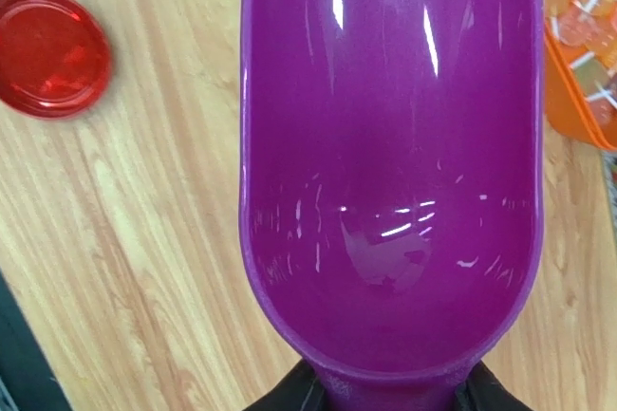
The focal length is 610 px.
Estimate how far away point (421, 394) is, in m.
0.104
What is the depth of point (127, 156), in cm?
35.3
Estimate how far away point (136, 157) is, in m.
0.355
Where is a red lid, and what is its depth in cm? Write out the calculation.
Position in the image: (40, 47)
Edge pixels: (2, 100), (79, 4)
Span in pixels = sqrt((79 - 2)^2 + (100 - 4)^2) = 123 px
True span: about 6.4 cm
Depth = focal length * true span / span in pixels = 610 * 6.4 / 123 = 31.7 cm
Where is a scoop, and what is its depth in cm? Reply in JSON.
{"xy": [394, 65], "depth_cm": 10.8}
